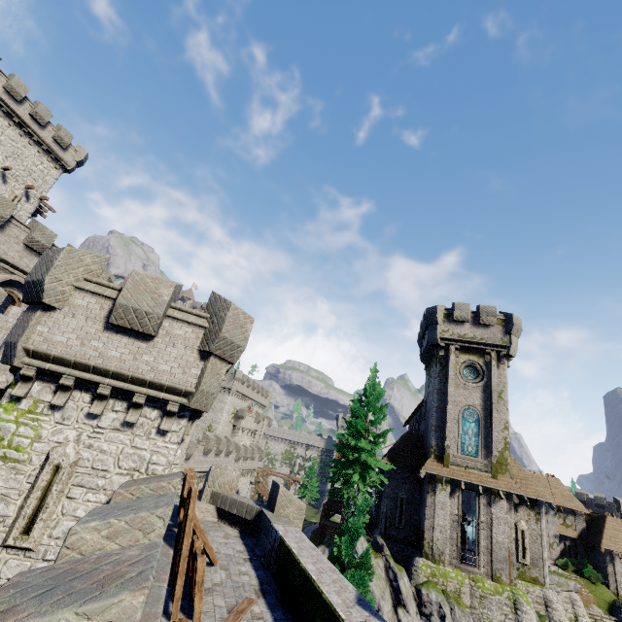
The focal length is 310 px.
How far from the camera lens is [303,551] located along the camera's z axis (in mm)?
8422

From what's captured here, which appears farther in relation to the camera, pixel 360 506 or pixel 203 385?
pixel 360 506

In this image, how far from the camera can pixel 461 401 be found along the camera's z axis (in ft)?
86.0

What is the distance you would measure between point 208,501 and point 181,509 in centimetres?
615

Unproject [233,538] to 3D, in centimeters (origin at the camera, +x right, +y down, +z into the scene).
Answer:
(-282, 833, 1137)

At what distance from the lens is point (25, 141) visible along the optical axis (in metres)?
31.6

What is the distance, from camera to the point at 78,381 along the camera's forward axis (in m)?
9.34

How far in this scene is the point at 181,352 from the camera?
10.1 meters

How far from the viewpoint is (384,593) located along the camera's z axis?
20.0m

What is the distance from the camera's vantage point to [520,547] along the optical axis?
933 inches

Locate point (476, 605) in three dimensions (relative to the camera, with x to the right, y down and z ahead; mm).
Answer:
(10789, 19206, 20250)

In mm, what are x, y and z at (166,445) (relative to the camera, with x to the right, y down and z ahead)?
(-4438, 4139, 9562)

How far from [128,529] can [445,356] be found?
2766 cm

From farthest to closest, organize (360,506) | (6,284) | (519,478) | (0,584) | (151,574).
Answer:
1. (519,478)
2. (6,284)
3. (360,506)
4. (0,584)
5. (151,574)

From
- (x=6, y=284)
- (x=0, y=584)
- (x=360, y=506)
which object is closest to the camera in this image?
(x=0, y=584)

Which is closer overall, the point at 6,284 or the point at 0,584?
the point at 0,584

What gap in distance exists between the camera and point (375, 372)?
28156 millimetres

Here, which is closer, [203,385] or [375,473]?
[203,385]

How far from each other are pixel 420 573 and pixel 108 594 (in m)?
25.8

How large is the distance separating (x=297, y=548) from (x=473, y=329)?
25.2 metres

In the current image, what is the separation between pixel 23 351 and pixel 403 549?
28491 mm

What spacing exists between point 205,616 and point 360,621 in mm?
3255

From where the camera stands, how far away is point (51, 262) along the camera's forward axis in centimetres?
930
